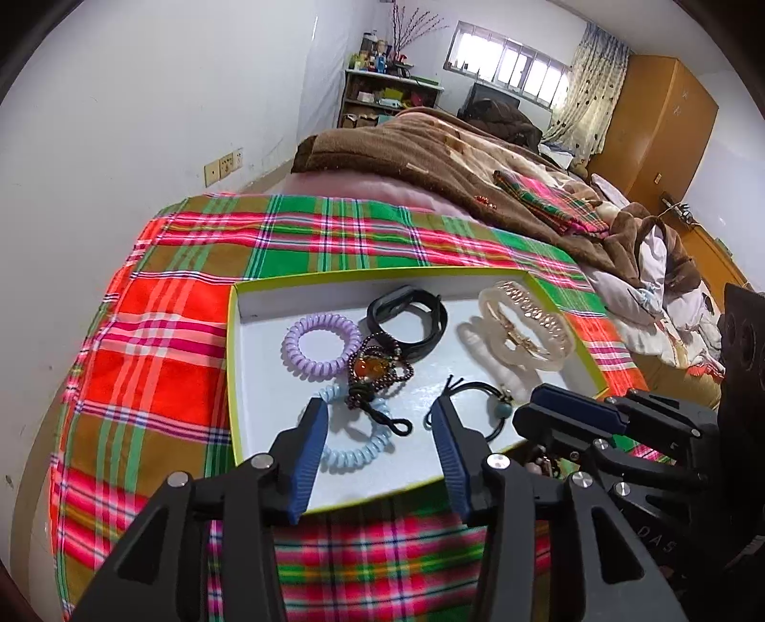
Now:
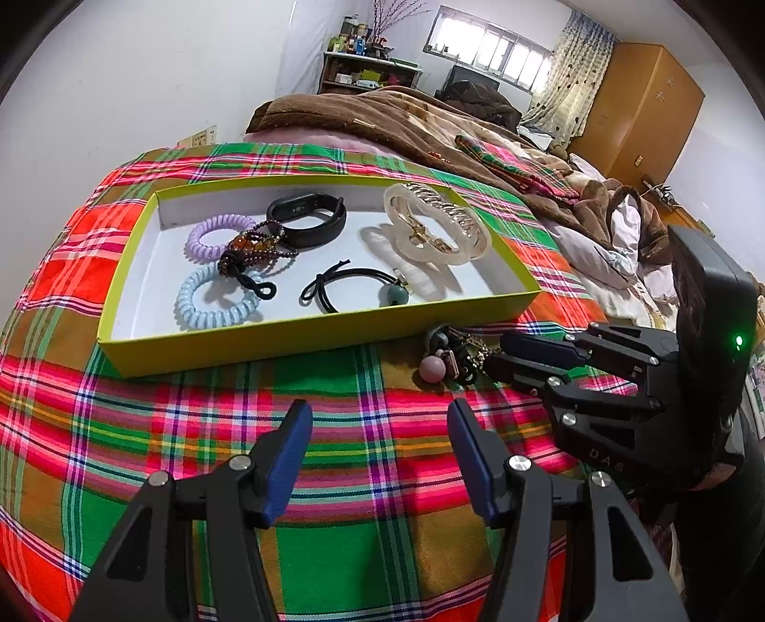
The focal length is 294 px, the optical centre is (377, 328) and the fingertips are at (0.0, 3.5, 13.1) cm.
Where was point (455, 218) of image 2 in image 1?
[552, 331]
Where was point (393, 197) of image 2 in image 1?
[489, 300]
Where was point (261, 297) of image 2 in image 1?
[397, 433]
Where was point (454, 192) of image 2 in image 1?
[525, 271]
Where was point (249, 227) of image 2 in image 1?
[356, 337]
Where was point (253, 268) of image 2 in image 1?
[375, 393]
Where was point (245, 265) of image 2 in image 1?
[373, 396]
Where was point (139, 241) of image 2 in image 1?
[233, 357]
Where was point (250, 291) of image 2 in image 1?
[384, 426]
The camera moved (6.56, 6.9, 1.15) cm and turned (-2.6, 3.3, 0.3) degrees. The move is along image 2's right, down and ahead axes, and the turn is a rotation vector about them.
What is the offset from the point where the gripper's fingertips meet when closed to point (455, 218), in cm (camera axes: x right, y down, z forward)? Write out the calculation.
Same point in image 1: (552, 331)
Lens distortion: too large to triangulate
Depth by eye: about 18.8 cm
Right of the camera: about 5.4 cm
Down from the camera: about -7.6 cm
From the fingertips = (right, down, depth) - fingertips = (5.4, -7.6, 18.8) - (0.0, 3.5, 13.1) = (5.4, -11.1, 5.7) cm
If I closed now, would that point be between the fingertips? no
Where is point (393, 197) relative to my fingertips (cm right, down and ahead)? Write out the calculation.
Same point in image 1: (489, 300)
Lens distortion: too large to triangulate
Depth by eye: about 21.5 cm
Right of the camera: about 1.3 cm
Down from the camera: about -10.3 cm
From the fingertips = (right, down, depth) - fingertips = (1.3, -10.3, 21.5) - (0.0, 3.5, 13.1) = (1.3, -13.8, 8.4) cm
If I closed now, would that point be between the fingertips? no
